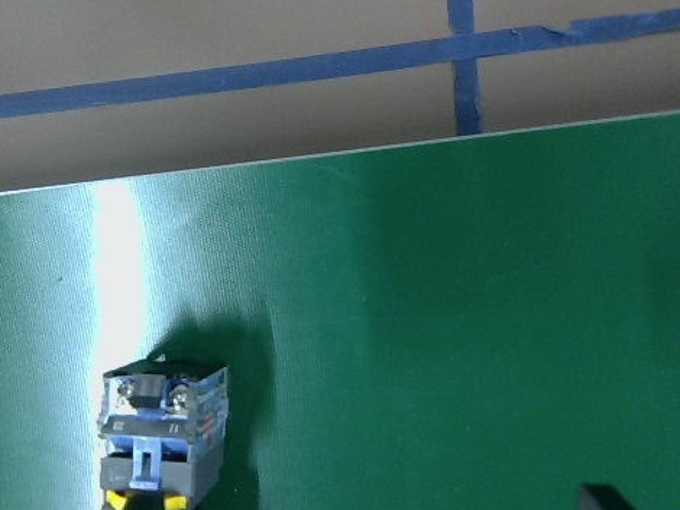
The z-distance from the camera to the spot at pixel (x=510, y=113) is 273mm.
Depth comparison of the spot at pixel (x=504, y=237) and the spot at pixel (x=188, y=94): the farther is the spot at pixel (x=188, y=94).
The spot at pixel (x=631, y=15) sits 266mm from the camera.
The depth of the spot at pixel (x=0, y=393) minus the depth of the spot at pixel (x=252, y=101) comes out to -56mm.
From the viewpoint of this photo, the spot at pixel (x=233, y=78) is 283mm away.
